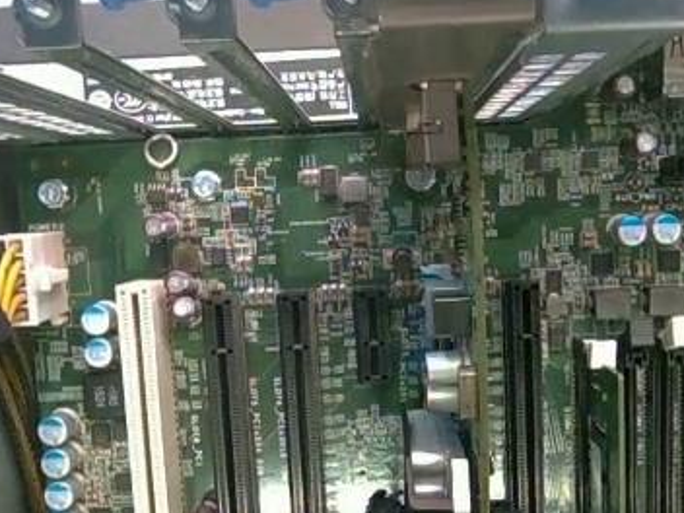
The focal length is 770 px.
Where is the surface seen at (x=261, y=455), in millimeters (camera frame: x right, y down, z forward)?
(-22, 56, 215)

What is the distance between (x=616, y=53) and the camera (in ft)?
0.376

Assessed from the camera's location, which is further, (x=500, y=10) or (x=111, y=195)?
(x=111, y=195)

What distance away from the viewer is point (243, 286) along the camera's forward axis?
0.700 ft

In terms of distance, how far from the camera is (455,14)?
0.099 metres

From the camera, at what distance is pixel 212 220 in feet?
0.698

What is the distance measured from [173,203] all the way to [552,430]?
12.2 centimetres

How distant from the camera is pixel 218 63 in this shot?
0.119m

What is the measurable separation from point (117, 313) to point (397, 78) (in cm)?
11.0

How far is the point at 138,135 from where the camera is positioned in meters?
0.208

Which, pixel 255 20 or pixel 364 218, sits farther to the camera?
pixel 364 218

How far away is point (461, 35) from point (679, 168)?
4.89 inches

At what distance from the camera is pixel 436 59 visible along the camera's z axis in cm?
11.7

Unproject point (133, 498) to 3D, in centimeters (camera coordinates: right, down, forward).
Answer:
(-5.9, 6.9, 21.9)

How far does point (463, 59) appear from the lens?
11.8 cm

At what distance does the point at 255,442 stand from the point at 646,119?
0.139m
